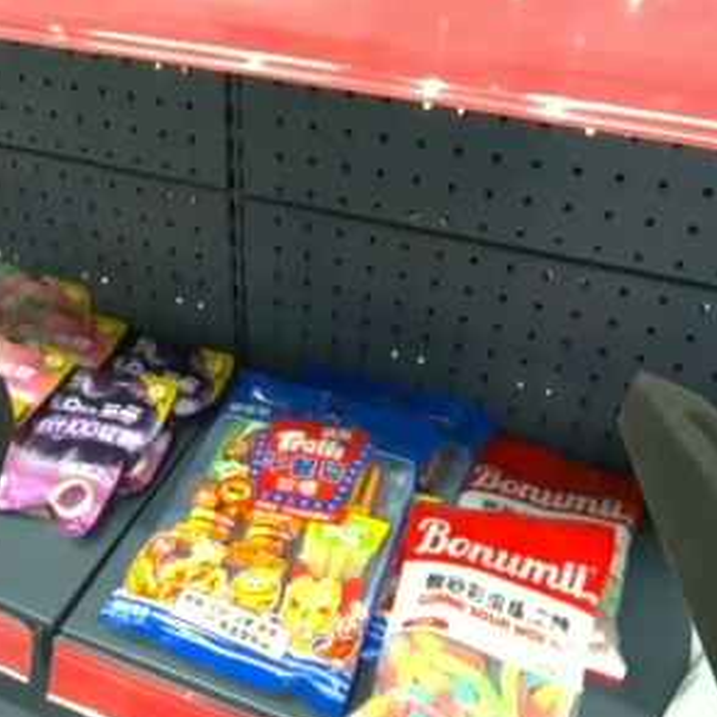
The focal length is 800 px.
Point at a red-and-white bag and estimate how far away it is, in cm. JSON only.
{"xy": [479, 686], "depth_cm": 45.5}
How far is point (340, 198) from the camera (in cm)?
57.2
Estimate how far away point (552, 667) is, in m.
0.466
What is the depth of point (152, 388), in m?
0.650
